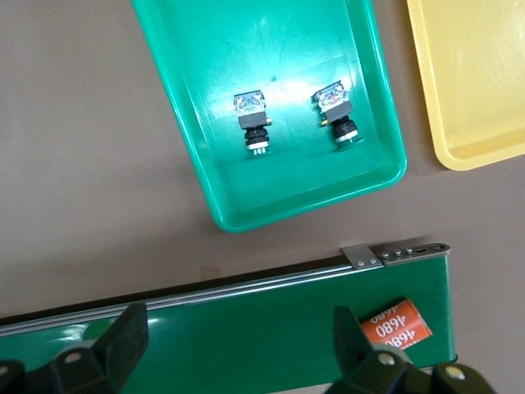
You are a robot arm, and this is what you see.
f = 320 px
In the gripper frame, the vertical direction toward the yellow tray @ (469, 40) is up.
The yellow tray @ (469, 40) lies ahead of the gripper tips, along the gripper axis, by 23.6cm.
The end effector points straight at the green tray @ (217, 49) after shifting 4.4cm to the left and 21.3cm up.
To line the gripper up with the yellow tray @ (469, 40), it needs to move 25.8cm to the right.
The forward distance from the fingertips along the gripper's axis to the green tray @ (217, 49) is 24.6cm.
